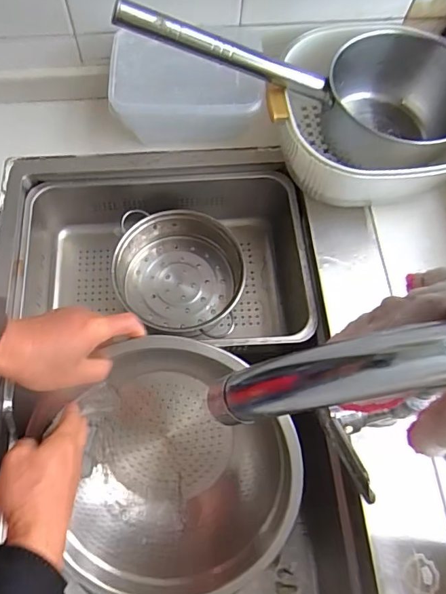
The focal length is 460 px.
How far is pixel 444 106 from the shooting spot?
1.780ft

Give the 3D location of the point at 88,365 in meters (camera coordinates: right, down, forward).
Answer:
(-0.127, 0.064, 0.419)

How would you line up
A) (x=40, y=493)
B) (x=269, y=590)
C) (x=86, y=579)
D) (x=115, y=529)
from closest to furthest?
(x=40, y=493)
(x=86, y=579)
(x=115, y=529)
(x=269, y=590)

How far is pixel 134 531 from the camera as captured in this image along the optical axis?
1.800ft

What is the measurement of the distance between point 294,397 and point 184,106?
0.404 metres

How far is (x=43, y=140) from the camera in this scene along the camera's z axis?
64.1 centimetres

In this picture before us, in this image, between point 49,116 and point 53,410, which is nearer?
point 53,410

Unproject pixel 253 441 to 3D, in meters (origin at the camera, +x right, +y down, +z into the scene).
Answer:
(0.034, 0.169, 0.557)

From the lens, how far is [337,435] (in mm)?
391

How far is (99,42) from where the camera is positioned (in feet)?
1.736

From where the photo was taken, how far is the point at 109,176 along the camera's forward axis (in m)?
0.573

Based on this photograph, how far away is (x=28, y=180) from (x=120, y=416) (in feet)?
1.052

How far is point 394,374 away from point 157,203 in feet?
1.658

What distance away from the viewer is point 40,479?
1.200 ft

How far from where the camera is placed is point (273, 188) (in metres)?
0.614

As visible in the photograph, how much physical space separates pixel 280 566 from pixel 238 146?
54.2 centimetres

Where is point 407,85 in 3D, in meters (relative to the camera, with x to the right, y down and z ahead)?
(0.226, -0.264, 0.575)

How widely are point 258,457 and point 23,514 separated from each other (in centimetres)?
28.1

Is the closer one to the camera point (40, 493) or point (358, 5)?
point (40, 493)

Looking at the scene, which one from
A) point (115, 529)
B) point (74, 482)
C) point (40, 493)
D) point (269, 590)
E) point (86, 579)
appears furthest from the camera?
point (269, 590)

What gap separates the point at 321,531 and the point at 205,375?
482mm

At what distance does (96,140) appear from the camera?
0.648 m

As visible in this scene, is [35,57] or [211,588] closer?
[211,588]
